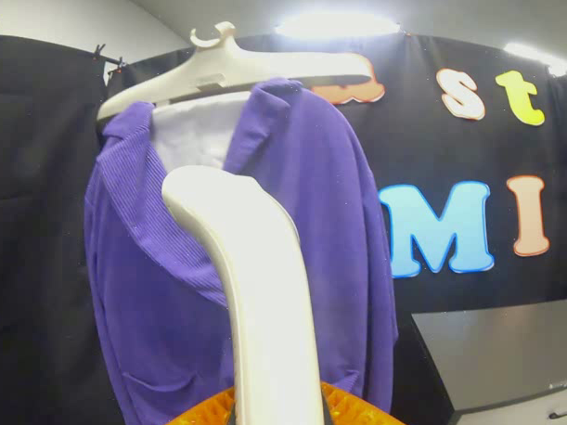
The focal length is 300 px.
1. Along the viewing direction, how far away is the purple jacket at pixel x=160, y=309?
About 12 in
